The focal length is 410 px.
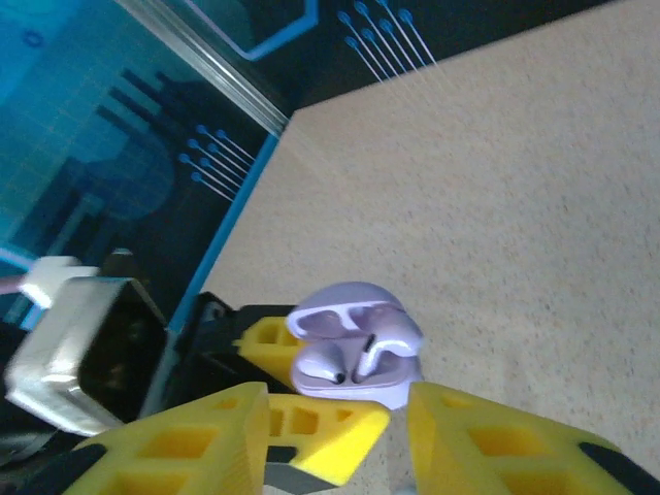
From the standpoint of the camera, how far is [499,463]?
0.190ft

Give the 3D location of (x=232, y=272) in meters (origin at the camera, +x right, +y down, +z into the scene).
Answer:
(-0.177, 0.038, 0.720)

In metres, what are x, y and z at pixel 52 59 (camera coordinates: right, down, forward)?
(-0.470, -0.324, 0.671)

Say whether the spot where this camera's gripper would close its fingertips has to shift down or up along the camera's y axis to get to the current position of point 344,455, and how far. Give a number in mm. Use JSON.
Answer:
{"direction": "down", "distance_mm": 42}

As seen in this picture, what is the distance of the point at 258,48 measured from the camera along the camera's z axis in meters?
0.761

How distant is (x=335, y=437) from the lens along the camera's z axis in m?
0.144

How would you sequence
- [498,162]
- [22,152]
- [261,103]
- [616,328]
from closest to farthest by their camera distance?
[616,328] < [498,162] < [22,152] < [261,103]

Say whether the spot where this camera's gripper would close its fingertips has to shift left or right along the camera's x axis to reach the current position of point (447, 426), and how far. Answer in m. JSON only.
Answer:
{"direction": "right", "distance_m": 0.018}

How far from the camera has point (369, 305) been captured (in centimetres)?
14.6

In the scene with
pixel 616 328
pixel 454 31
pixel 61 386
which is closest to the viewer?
pixel 61 386

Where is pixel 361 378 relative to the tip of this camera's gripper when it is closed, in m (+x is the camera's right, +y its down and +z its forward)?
(0.009, 0.011, 0.050)

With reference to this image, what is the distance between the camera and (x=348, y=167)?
63.4cm

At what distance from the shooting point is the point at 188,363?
0.181 meters

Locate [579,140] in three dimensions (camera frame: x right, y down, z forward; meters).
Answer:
(0.236, -0.106, 0.381)

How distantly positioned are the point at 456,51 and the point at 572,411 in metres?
0.499

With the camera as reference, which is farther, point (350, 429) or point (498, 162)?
point (498, 162)

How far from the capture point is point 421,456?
81mm

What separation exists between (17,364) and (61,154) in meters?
0.708

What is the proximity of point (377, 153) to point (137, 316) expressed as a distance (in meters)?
0.502

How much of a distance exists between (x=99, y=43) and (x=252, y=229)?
0.426 metres

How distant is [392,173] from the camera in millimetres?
551

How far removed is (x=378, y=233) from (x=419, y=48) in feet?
1.003

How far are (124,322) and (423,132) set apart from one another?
0.491m

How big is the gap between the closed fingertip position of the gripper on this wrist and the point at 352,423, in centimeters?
6.1

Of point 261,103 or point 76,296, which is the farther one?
point 261,103

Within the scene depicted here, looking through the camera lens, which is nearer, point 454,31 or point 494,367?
point 494,367

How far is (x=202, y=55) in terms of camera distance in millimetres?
809
